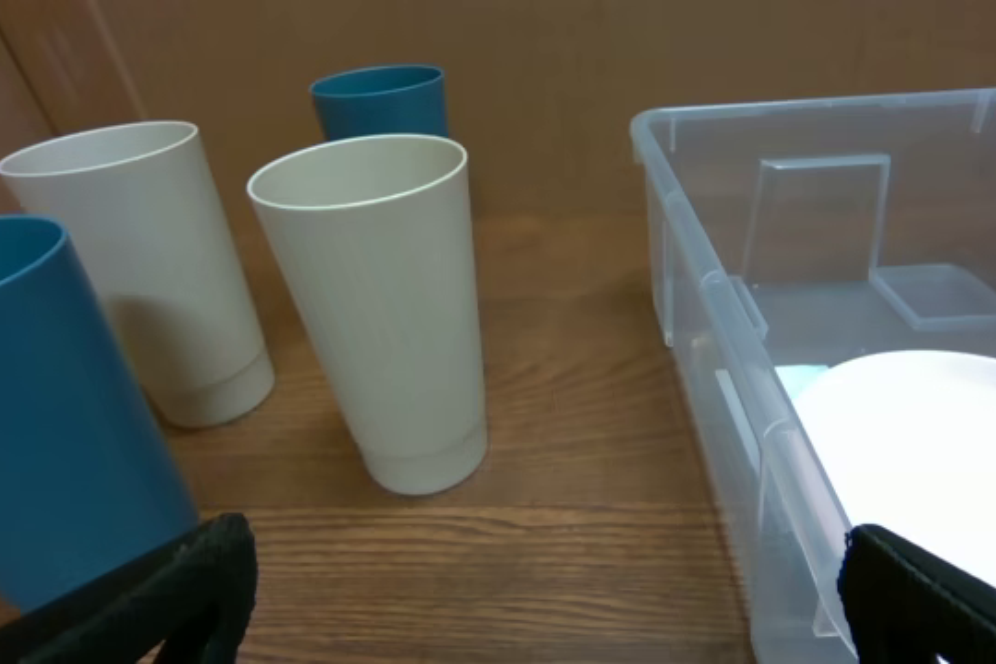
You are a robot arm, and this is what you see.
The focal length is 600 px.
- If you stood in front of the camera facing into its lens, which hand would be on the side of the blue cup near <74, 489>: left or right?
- right
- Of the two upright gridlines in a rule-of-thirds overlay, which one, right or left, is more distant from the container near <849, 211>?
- left
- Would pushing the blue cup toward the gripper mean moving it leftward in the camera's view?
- no
